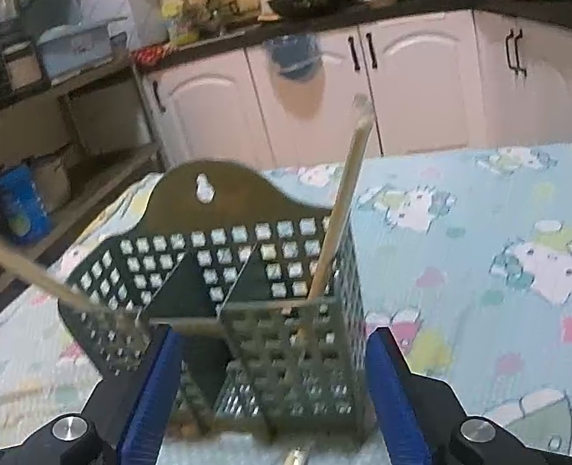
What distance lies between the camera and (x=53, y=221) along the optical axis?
47.03 inches

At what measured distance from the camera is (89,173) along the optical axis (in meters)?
1.569

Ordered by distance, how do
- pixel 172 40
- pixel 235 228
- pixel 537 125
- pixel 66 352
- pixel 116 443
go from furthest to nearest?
pixel 172 40 > pixel 537 125 > pixel 66 352 > pixel 235 228 > pixel 116 443

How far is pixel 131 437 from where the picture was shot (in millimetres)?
79

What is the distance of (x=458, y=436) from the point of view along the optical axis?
0.247ft

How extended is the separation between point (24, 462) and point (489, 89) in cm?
164.3

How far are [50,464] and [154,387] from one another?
0.110 ft

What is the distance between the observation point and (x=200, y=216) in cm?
29.6

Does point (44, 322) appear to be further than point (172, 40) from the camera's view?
No

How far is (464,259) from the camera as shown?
396mm

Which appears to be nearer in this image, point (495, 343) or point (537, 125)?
point (495, 343)

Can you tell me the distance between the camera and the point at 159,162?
1.792m

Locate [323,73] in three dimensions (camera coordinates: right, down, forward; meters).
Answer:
(0.132, -0.557, 1.578)

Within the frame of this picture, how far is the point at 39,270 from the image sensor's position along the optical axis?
254mm

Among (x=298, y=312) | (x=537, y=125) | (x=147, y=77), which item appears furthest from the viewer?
(x=147, y=77)

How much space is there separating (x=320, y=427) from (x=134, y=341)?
12.4 cm

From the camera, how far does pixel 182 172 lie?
0.940 ft

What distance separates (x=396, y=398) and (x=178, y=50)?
1738 mm

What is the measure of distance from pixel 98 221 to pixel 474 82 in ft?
4.434

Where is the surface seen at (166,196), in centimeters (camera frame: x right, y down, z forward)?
(-7.7, -2.3, 29.6)

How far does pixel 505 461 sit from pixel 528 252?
1.178 ft

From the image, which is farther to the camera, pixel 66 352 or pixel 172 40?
pixel 172 40

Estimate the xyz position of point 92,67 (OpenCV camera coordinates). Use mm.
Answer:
(-680, -581, 1490)
